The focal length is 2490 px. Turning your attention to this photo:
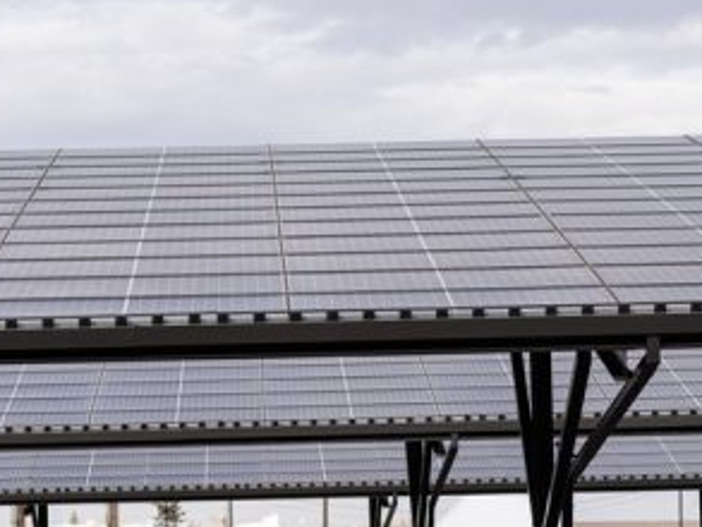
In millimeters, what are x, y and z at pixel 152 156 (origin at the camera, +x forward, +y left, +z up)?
(29509, 2365, 1268)

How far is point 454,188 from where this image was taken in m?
26.2

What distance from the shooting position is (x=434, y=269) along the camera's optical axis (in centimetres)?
2077

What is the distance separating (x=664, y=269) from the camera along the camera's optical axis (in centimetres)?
2026

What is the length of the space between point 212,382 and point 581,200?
11787 millimetres

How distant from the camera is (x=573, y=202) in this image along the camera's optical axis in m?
24.6

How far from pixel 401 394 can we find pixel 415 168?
278 inches

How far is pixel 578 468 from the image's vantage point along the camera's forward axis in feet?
72.5

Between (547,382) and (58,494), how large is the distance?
2272cm

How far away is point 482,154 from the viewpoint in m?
28.5

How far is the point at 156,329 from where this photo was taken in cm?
1895

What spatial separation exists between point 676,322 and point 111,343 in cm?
431

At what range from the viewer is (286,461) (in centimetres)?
4594

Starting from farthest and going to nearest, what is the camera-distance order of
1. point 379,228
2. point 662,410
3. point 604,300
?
point 662,410 > point 379,228 > point 604,300

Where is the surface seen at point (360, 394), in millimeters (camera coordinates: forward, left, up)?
(34597, -133, -1813)

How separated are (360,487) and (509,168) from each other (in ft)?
63.2

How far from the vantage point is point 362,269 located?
2084 centimetres

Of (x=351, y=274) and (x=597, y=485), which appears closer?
(x=351, y=274)

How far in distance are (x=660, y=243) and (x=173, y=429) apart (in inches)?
442

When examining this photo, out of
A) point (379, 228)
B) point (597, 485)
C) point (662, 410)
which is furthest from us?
point (597, 485)

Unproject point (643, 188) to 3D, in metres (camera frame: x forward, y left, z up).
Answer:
(25.24, -2.96, 0.77)

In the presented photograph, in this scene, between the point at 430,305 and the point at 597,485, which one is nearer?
the point at 430,305

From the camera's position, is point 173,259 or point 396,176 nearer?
point 173,259
